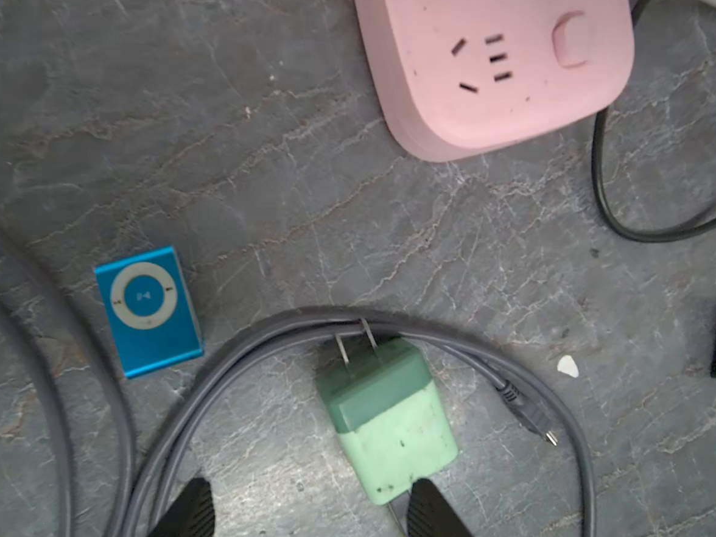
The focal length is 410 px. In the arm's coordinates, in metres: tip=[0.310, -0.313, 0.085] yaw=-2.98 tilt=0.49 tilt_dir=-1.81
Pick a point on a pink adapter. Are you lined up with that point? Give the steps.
Pink adapter: pixel (500, 54)
Going straight down, the gripper lands at: (268, 398)
Error right in the picture: about 0.080 m
Error up in the picture: about 0.122 m
Picture right, in the arm's axes = (cos(yaw), sin(yaw)) = (cos(-2.98), sin(-2.98)) = (-0.987, -0.161)
Picture up, in the arm's axes = (-sin(yaw), cos(yaw)) = (0.161, -0.987)
Move = error right * picture right + error up * picture up = 0.080 * (-0.987, -0.161) + 0.122 * (0.161, -0.987) = (-0.059, -0.133) m
Goal = tip + move = (0.310, -0.313) + (-0.059, -0.133) = (0.251, -0.446) m
Distance to move = sqrt((-0.059)^2 + (-0.133)^2) = 0.145 m
Lined up (within 0.02 m)? 0.145 >= 0.02, so no
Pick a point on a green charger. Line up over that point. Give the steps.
Green charger: pixel (378, 391)
Going straight down, the gripper lands at: (268, 398)
Error right in the picture: about 0.037 m
Error up in the picture: about 0.008 m
Picture right, in the arm's axes = (cos(yaw), sin(yaw)) = (cos(-2.98), sin(-2.98)) = (-0.987, -0.161)
Picture up, in the arm's axes = (-sin(yaw), cos(yaw)) = (0.161, -0.987)
Move = error right * picture right + error up * picture up = 0.037 * (-0.987, -0.161) + 0.008 * (0.161, -0.987) = (-0.035, -0.014) m
Goal = tip + move = (0.310, -0.313) + (-0.035, -0.014) = (0.275, -0.327) m
Distance to move = sqrt((-0.035)^2 + (-0.014)^2) = 0.038 m
Lined up already (within 0.02 m)? 0.038 >= 0.02, so no
